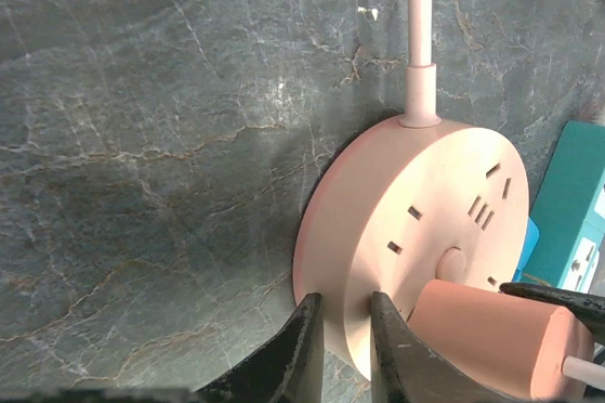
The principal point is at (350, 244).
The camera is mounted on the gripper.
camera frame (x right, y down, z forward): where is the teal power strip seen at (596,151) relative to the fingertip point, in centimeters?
(14.0, -7.1, 11.2)
